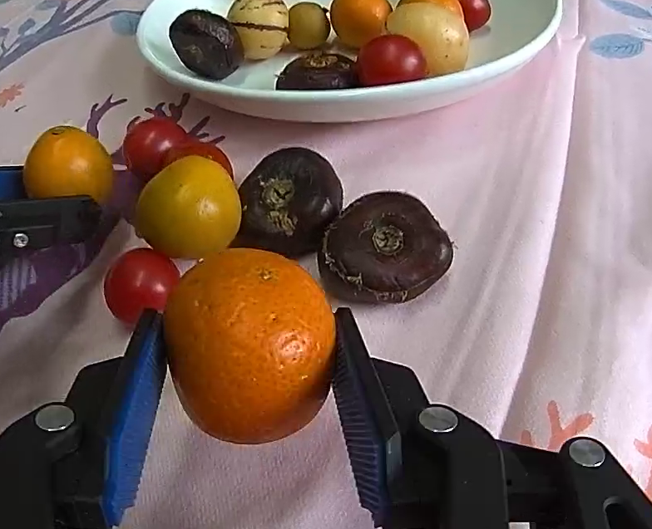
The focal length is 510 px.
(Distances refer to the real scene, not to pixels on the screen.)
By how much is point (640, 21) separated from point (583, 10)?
43mm

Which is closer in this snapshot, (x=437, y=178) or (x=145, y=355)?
(x=145, y=355)

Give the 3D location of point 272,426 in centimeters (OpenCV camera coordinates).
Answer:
(-1.1, 3.5, 10.6)

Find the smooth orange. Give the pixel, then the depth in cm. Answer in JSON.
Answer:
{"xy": [67, 168], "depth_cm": 17.2}

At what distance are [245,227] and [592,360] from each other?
0.435ft

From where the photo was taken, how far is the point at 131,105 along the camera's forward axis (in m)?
0.274

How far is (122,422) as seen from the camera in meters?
0.077

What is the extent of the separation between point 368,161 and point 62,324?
148 millimetres

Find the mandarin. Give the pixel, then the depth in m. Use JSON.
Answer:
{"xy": [250, 346], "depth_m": 0.102}

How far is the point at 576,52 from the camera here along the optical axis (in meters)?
0.258

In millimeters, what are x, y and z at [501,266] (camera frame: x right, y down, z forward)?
(65, 2, 181)

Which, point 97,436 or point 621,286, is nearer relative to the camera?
point 97,436

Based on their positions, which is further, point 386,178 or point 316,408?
point 386,178

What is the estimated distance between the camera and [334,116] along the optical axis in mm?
215

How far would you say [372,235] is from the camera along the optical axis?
17.4 cm

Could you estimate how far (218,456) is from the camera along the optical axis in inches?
5.91

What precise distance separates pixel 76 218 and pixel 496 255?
15.6 centimetres

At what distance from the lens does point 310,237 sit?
0.614 feet

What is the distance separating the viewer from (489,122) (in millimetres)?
231
